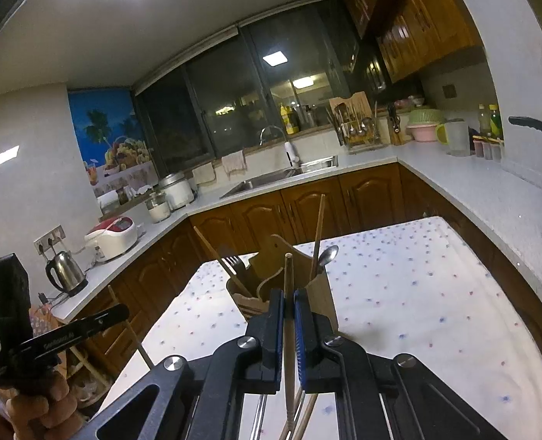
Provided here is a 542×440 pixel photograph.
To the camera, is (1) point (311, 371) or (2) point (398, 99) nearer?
(1) point (311, 371)

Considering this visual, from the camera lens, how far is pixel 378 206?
1277mm

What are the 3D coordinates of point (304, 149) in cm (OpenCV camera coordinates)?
(25.0, -54.3, 176.0)

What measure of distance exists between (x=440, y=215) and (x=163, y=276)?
1425 mm

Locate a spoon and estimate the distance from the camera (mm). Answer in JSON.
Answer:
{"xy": [329, 255], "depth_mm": 296}

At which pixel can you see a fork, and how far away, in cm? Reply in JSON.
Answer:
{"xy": [236, 264], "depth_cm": 38.0}

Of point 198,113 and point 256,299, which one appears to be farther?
point 198,113

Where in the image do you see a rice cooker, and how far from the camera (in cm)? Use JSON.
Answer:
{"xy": [113, 237], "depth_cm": 110.1}

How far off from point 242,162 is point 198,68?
3.564 ft

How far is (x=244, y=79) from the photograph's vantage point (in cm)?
183.5

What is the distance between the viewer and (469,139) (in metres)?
0.75

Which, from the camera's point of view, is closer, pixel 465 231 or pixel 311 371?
pixel 311 371

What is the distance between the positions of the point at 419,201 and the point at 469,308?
2.553 ft

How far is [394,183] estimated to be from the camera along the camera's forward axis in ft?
3.93

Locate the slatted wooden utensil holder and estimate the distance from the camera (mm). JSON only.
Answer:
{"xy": [321, 289], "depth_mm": 304}

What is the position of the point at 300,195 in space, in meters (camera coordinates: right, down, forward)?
(0.170, -0.144, 1.373)

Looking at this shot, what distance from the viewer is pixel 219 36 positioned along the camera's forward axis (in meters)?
1.66

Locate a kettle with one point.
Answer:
(66, 272)

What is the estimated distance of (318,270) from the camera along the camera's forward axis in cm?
30.7

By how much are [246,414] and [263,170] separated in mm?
1801

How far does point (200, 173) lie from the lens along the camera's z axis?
6.774ft

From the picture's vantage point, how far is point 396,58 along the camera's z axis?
1151 millimetres
